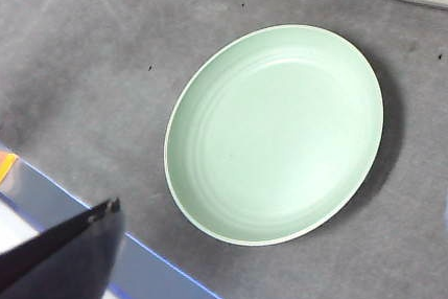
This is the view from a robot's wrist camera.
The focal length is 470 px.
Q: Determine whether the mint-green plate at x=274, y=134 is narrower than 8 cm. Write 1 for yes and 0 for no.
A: 0
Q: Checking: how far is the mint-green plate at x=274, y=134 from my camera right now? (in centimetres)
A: 40.7 cm
